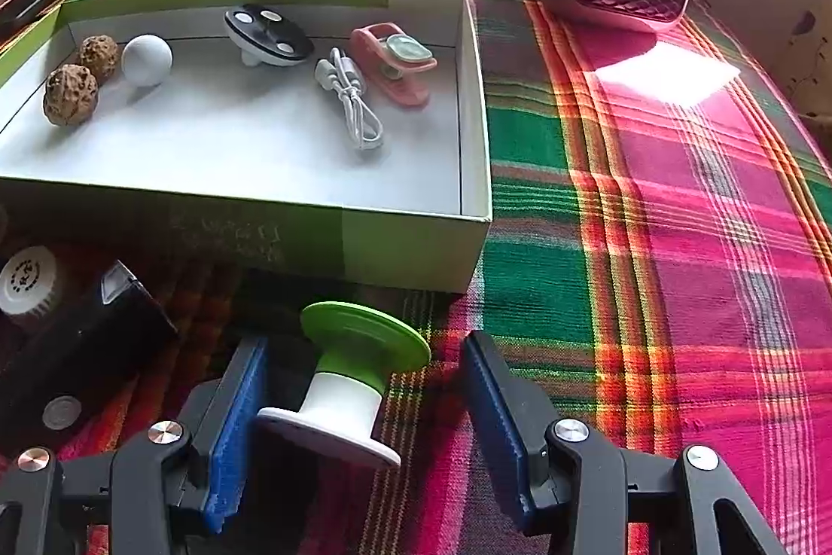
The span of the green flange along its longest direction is 1.2 inches.
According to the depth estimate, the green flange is 4.1 inches from the camera.
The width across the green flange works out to 0.7 inches.
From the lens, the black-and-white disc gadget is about 7.9 inches away.
